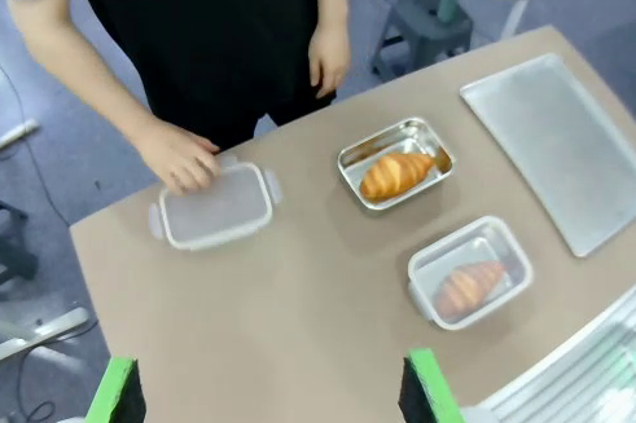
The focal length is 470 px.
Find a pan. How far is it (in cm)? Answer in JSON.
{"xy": [435, 144], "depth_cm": 78.9}
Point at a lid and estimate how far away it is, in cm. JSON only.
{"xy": [216, 206], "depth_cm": 78.9}
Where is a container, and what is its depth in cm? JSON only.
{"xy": [513, 256], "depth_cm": 69.8}
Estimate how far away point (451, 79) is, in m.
0.891
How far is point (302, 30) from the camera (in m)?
0.761
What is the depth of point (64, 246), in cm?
179.2
